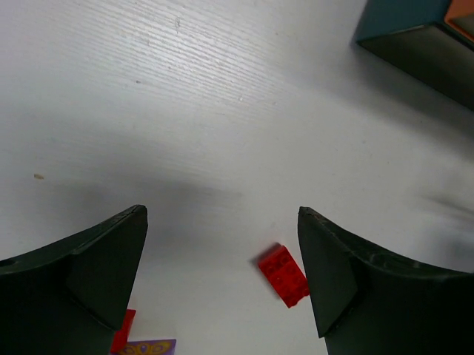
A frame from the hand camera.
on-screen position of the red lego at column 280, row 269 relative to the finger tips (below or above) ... below
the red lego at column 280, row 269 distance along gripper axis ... 2.7 cm
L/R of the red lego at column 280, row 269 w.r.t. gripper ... right
